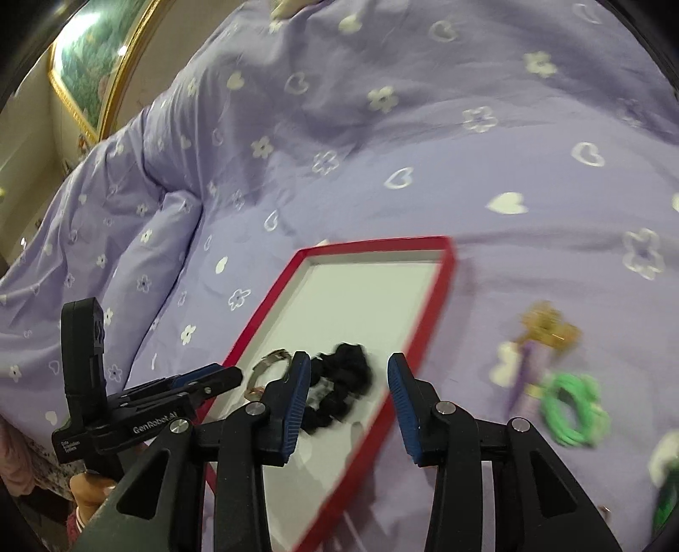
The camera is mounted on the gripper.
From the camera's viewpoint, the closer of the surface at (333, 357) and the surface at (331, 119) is the surface at (333, 357).
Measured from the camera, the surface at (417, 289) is 22.2cm away.
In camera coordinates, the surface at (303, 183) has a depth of 40.2cm.
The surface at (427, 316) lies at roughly 17.7cm from the camera.
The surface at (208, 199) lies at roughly 61.3cm from the camera.
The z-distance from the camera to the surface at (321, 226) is 35.6cm.
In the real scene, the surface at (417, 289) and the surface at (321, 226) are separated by 18.8cm, point to point.
